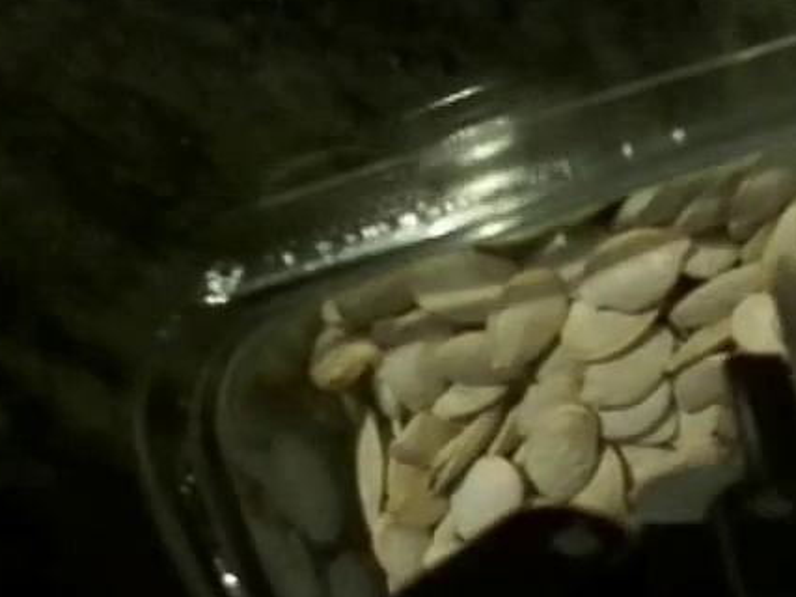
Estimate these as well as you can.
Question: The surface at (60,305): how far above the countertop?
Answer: 0.0 cm.

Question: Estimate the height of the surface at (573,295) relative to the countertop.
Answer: 4.6 cm.

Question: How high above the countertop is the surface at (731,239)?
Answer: 4.6 cm.

